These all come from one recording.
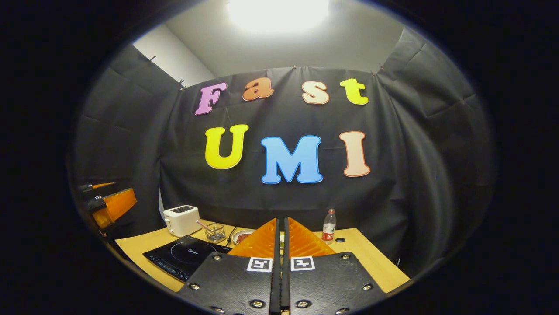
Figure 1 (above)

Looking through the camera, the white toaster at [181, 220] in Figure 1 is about 0.524 meters away.
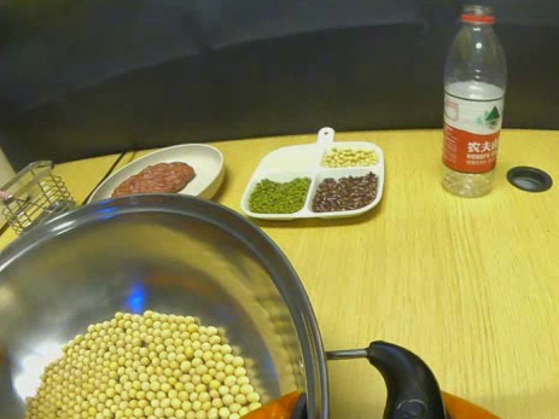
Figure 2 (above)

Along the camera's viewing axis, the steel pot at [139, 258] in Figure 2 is 0.231 meters out.
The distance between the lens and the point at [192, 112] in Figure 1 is 0.955 meters.
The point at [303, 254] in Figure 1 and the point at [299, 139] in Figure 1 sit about 0.789 meters from each other.
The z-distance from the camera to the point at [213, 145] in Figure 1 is 0.898 meters.
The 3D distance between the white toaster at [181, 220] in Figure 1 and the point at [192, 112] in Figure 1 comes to 0.951 meters.
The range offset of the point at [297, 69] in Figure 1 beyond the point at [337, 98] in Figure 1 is 0.127 meters.
